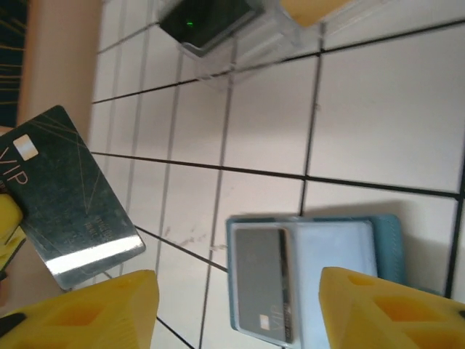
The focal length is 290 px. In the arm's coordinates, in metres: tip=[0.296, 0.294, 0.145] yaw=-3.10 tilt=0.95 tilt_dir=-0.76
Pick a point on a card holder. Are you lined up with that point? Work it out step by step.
Card holder: at (335, 254)
Going straight down, the gripper lands at: (369, 253)
Error right in the image ≈ -0.023 m
Error up in the image ≈ -0.001 m
Image right, in the arm's axes = (cos(yaw), sin(yaw)) = (cos(-3.10), sin(-3.10)) = (-0.999, -0.042)
Image up, in the arm's axes = (-sin(yaw), cos(yaw)) = (0.042, -0.999)
Move = error right · image right + error up · image up = -0.023 · (-0.999, -0.042) + (-0.001) · (0.042, -0.999) = (0.023, 0.002) m
Goal = tip + move = (0.296, 0.294) + (0.023, 0.002) = (0.319, 0.296) m
Distance to move = √(0.023² + 0.002²) = 0.023 m
Lined up (within 0.02 m)? 0.023 ≥ 0.02, so no
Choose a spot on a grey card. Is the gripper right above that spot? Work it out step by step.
Grey card: at (260, 281)
Going straight down, the gripper lands at: (369, 253)
Error right in the image ≈ -0.092 m
Error up in the image ≈ -0.027 m
Image right, in the arm's axes = (cos(yaw), sin(yaw)) = (cos(-3.10), sin(-3.10)) = (-0.999, -0.042)
Image up, in the arm's axes = (-sin(yaw), cos(yaw)) = (0.042, -0.999)
Move = error right · image right + error up · image up = -0.092 · (-0.999, -0.042) + (-0.027) · (0.042, -0.999) = (0.091, 0.031) m
Goal = tip + move = (0.296, 0.294) + (0.091, 0.031) = (0.387, 0.325) m
Distance to move = √(0.091² + 0.031²) = 0.096 m
Lined up (within 0.02 m)? 0.096 ≥ 0.02, so no
